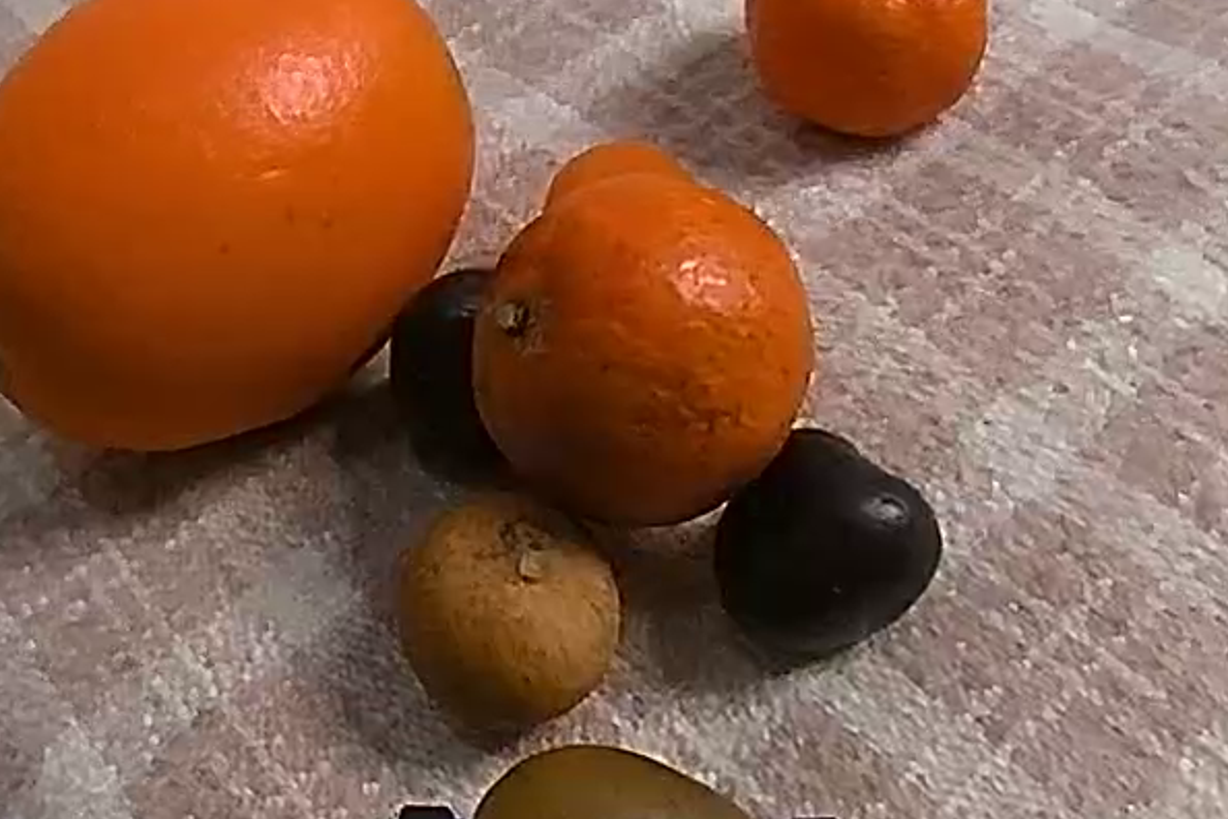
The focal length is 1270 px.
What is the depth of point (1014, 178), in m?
0.194
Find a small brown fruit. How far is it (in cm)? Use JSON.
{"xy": [509, 600], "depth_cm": 14.4}
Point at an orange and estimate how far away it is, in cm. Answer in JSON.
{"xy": [199, 199], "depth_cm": 14.9}
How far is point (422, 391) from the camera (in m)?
0.168
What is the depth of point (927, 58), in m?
0.190
